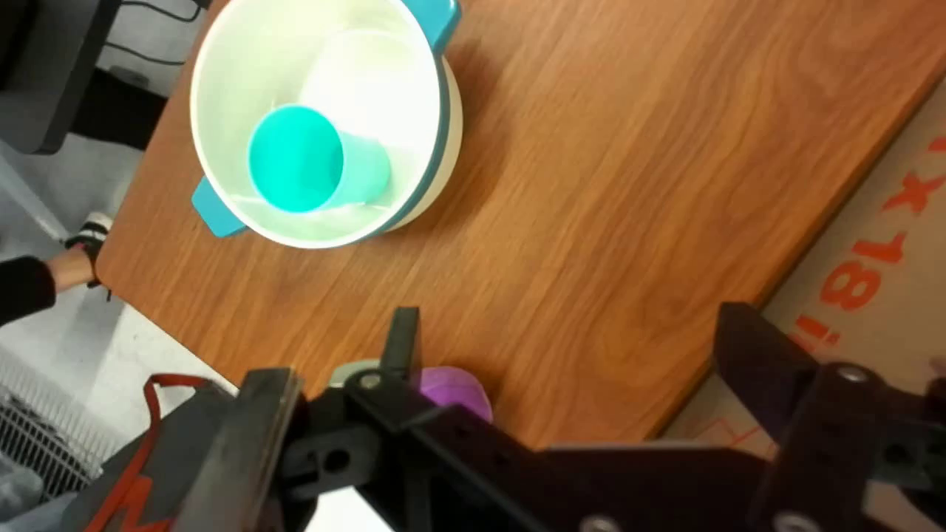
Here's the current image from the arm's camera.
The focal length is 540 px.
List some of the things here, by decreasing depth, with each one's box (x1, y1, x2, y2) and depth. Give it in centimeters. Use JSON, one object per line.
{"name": "metal wire basket", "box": [0, 356, 120, 501], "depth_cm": 144.7}
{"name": "white pot", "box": [191, 0, 463, 248], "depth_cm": 28.8}
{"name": "turquoise plastic cup", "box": [248, 105, 390, 214], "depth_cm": 25.3}
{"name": "cardboard box", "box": [664, 83, 946, 532], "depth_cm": 22.4}

